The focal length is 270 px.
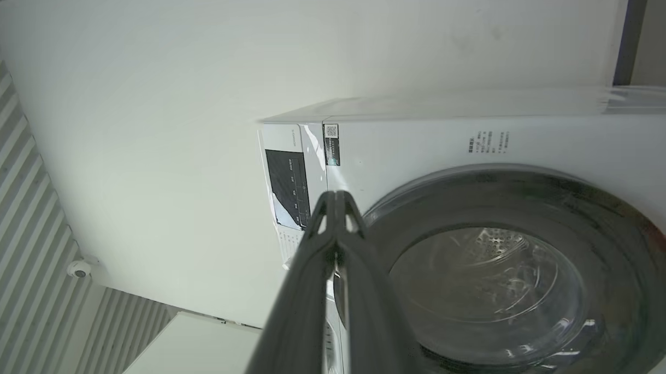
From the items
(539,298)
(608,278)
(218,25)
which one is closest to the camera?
(608,278)

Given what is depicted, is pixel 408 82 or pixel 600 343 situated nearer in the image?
pixel 600 343

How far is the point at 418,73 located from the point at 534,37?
33.4cm

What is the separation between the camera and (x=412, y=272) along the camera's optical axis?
0.501m

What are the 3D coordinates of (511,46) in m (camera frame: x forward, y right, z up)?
(0.785, 0.529, 0.418)

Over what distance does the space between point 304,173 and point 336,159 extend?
0.071 metres

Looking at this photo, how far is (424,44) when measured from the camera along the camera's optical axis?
2.786ft

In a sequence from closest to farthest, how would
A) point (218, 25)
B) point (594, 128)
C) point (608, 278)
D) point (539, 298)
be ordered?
point (594, 128) < point (608, 278) < point (539, 298) < point (218, 25)

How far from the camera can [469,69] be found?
841 millimetres

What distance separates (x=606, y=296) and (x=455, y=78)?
70.2cm

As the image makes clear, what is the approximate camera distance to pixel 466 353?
1.733 ft

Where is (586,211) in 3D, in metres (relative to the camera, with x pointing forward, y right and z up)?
(0.324, 0.312, -0.030)

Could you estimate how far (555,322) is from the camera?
18.21 inches

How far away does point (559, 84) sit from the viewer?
0.783m

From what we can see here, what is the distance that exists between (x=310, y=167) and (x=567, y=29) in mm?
856

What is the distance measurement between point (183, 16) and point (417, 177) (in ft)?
3.273

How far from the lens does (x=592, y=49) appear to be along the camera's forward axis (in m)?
0.727

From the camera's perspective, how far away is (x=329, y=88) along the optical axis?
983 millimetres

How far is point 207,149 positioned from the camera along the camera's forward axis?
43.19 inches

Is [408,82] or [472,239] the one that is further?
[408,82]

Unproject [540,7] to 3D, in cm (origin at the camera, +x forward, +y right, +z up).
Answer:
(72.8, 58.3, 50.5)

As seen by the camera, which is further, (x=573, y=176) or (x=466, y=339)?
(x=466, y=339)

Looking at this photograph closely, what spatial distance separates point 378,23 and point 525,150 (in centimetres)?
71.3
